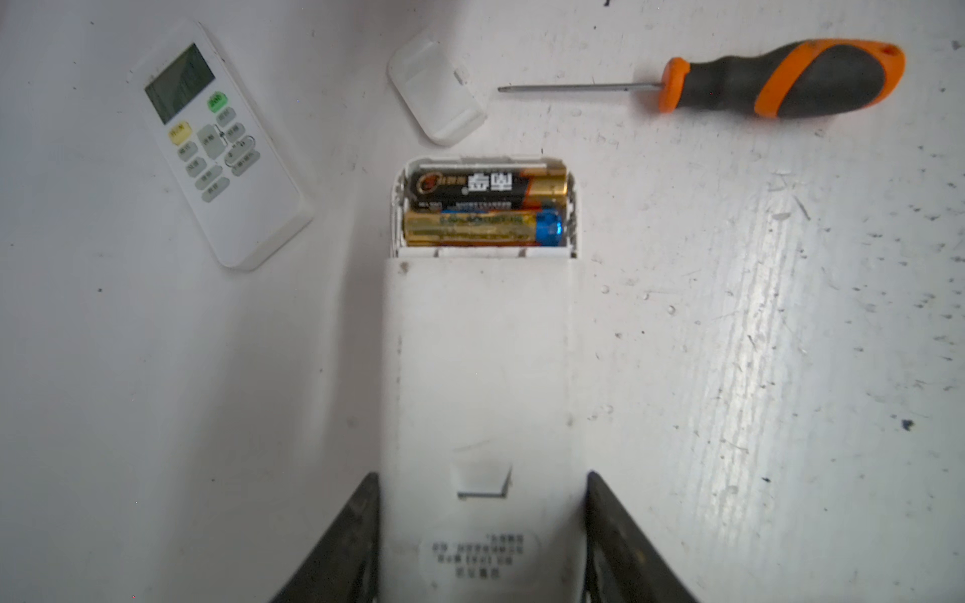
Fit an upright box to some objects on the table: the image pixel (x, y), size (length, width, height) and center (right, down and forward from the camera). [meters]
1. orange black screwdriver: [815, 77]; [0.142, 0.022, 0.024]; [0.085, -0.083, 0.143] m

